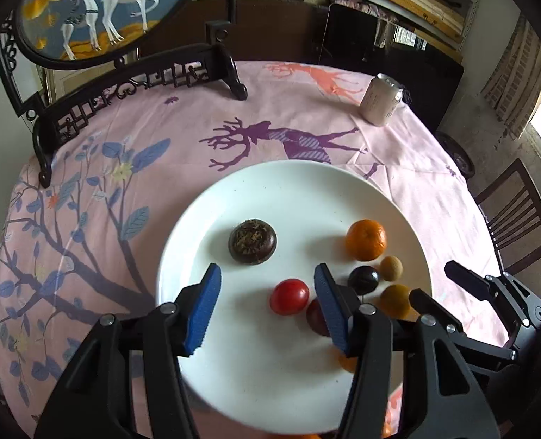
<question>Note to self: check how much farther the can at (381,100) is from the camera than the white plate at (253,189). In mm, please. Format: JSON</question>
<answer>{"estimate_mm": 88}</answer>
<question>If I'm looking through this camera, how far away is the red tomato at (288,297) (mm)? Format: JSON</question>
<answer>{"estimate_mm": 157}</answer>
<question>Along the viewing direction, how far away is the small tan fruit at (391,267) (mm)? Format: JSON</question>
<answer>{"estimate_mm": 184}</answer>
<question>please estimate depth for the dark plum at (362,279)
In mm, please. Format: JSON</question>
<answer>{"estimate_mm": 174}</answer>
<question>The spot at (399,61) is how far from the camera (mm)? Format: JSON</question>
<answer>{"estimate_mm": 1287}</answer>
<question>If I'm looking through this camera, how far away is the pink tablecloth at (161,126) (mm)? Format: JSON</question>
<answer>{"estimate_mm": 271}</answer>
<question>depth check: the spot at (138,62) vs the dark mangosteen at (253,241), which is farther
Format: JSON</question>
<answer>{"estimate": "spot at (138,62)"}</answer>
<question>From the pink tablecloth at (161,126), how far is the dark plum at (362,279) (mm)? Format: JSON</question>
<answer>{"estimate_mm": 324}</answer>
